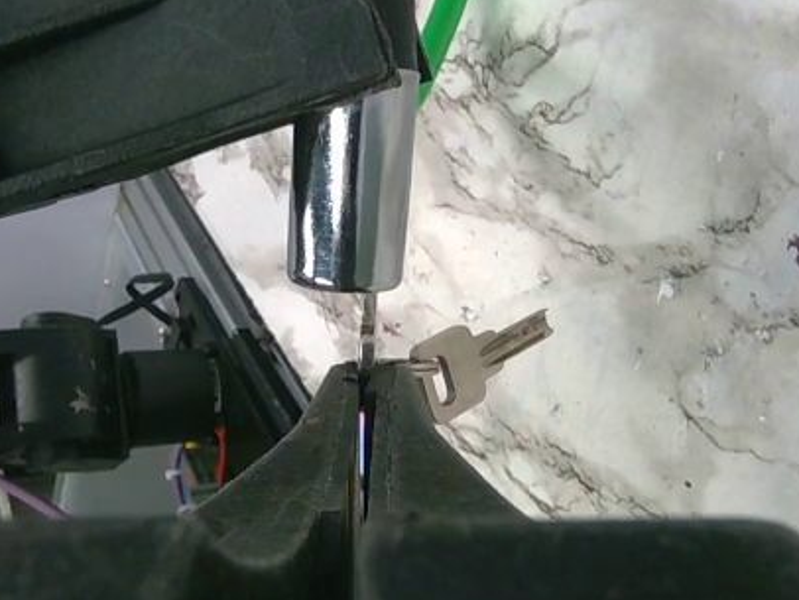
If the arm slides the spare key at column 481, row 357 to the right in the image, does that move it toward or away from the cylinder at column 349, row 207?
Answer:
Away from
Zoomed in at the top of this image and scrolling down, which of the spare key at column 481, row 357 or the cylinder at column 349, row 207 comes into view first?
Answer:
The cylinder
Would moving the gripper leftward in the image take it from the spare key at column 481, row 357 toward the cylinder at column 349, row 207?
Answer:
Yes
